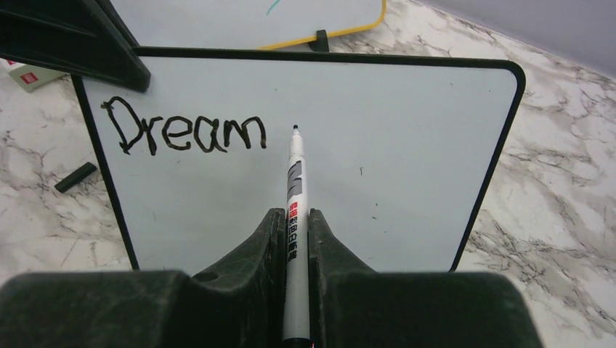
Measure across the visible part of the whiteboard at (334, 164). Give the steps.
Real size ≈ 29.3 cm
Endpoints: (98, 159), (493, 168)
Size in pixels = √((493 − 98)² + (168 − 159)²) = 395 px
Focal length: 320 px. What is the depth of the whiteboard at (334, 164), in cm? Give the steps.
Depth = focal length × real size ÷ size in pixels = 320 × 29.3 ÷ 395 = 23.7 cm
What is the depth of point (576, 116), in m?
0.471
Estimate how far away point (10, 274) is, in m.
0.293
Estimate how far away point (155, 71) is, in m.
0.191
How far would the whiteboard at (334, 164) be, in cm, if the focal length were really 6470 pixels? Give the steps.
Depth = focal length × real size ÷ size in pixels = 6470 × 29.3 ÷ 395 = 479.9 cm
